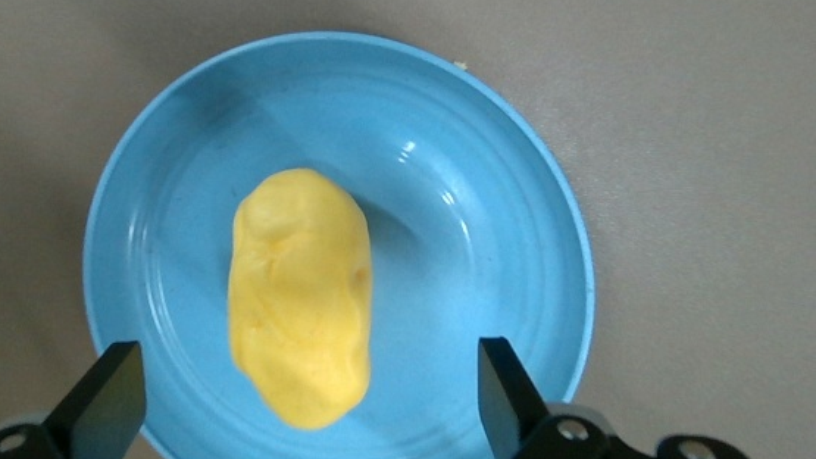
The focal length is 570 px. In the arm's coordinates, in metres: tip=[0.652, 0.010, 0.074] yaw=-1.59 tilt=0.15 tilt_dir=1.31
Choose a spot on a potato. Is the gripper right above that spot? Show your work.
Potato: pixel (299, 297)
Spot straight below the gripper: (324, 326)
Error right in the picture ~ -0.008 m
Error up in the picture ~ 0.010 m
Picture right, in the arm's axes = (cos(yaw), sin(yaw)) = (cos(-1.59), sin(-1.59)) = (-0.019, -1.000)
Picture up, in the arm's axes = (-sin(yaw), cos(yaw)) = (1.000, -0.019)
Move = error right * picture right + error up * picture up = -0.008 * (-0.019, -1.000) + 0.010 * (1.000, -0.019) = (0.010, 0.008) m
Target = tip + move = (0.652, 0.010) + (0.010, 0.008) = (0.662, 0.018) m
Distance to move = sqrt(0.010**2 + 0.008**2) = 0.013 m
Lined up (within 0.02 m)? 0.013 < 0.02, so yes
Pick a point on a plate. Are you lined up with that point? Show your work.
Plate: pixel (493, 219)
Spot straight below the gripper: (324, 326)
Error right in the picture ~ 0.058 m
Error up in the picture ~ 0.027 m
Picture right, in the arm's axes = (cos(yaw), sin(yaw)) = (cos(-1.59), sin(-1.59)) = (-0.019, -1.000)
Picture up, in the arm's axes = (-sin(yaw), cos(yaw)) = (1.000, -0.019)
Move = error right * picture right + error up * picture up = 0.058 * (-0.019, -1.000) + 0.027 * (1.000, -0.019) = (0.026, -0.059) m
Target = tip + move = (0.652, 0.010) + (0.026, -0.059) = (0.678, -0.049) m
Distance to move = sqrt(0.026**2 + (-0.059)**2) = 0.064 m
Lined up (within 0.02 m)? 0.064 >= 0.02, so no
